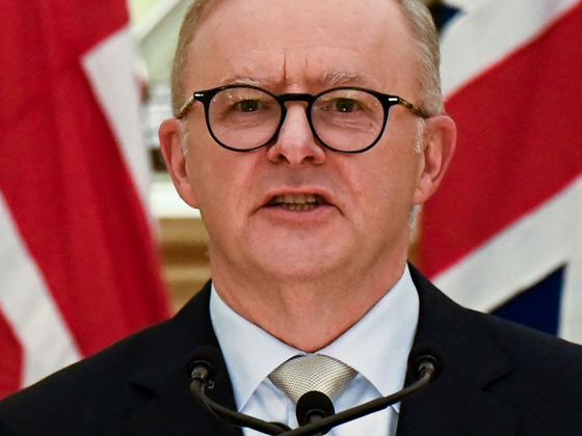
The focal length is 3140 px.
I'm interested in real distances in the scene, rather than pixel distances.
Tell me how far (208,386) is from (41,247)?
128 inches

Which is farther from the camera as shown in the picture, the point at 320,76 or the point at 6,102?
the point at 6,102

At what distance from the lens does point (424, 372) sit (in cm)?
455

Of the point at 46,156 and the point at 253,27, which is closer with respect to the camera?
the point at 253,27

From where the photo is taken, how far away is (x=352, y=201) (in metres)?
5.22

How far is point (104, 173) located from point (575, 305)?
125 centimetres

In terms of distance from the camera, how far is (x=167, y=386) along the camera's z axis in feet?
18.0

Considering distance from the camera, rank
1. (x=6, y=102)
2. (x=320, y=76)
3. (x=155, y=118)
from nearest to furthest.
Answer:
(x=320, y=76) < (x=6, y=102) < (x=155, y=118)

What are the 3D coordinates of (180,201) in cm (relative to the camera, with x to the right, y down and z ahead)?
(-34, -5, 961)

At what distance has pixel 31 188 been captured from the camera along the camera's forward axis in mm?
7874

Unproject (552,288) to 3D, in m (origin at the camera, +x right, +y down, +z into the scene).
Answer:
(0.67, 0.18, 8.06)

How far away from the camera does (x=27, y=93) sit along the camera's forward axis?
25.8ft

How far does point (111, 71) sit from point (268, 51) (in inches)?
108

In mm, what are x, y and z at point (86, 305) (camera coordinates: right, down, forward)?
(-515, 222, 7911)

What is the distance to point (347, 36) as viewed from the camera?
5.33 metres

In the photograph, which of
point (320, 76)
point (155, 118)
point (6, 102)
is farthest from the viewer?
point (155, 118)

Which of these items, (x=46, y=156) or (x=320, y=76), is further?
(x=46, y=156)

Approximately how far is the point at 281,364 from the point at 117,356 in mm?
402

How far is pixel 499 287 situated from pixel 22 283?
1255mm

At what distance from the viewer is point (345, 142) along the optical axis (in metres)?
5.20

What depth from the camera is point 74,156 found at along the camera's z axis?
7896 millimetres

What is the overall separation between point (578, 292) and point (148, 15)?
2.19m

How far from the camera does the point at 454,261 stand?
26.8 feet
